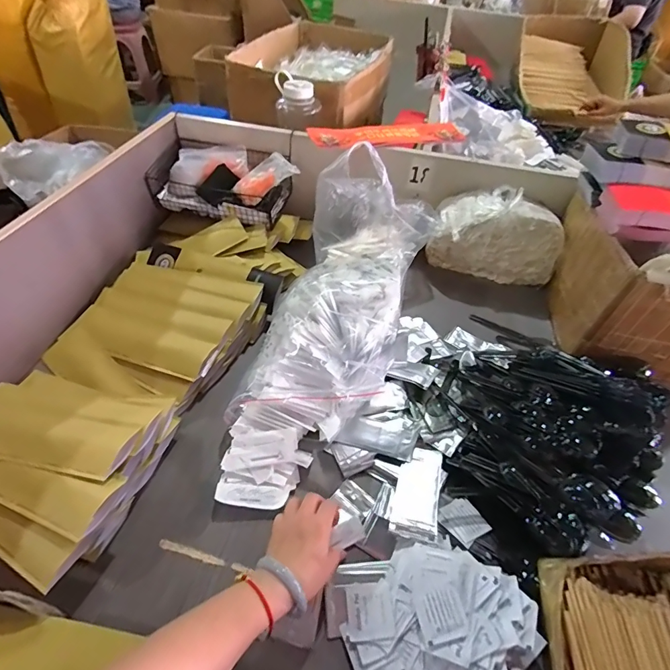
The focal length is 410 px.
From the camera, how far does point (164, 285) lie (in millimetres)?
751

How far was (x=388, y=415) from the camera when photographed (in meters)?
0.618

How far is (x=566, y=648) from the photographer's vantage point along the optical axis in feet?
1.394

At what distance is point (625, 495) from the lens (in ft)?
1.825

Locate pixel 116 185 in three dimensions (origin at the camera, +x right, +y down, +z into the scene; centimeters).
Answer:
(-41.0, -28.0, 76.6)

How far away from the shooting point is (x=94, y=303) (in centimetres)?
75.2

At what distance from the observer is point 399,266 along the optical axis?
0.697m

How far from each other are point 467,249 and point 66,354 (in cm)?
77.1

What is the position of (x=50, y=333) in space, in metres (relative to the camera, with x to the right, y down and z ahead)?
(-0.475, -0.003, 0.683)

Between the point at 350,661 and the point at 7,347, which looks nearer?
the point at 350,661

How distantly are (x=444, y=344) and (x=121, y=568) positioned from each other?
1.893ft

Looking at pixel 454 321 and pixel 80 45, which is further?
pixel 80 45

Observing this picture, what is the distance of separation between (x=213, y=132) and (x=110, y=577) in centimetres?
84.7

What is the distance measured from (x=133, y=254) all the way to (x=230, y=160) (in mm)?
285

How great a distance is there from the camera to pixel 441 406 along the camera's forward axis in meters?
0.623

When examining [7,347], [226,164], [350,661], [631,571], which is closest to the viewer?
[350,661]

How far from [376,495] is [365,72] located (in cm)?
96.6

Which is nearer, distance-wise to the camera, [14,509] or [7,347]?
[14,509]

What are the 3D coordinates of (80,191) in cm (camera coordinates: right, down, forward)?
(-42.5, -24.0, 68.4)

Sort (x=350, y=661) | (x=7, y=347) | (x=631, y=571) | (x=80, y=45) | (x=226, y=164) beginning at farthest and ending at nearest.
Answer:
(x=80, y=45) → (x=226, y=164) → (x=7, y=347) → (x=631, y=571) → (x=350, y=661)

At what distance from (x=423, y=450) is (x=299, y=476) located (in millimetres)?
180

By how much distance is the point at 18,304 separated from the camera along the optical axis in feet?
1.983

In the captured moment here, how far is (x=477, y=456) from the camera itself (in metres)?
0.569
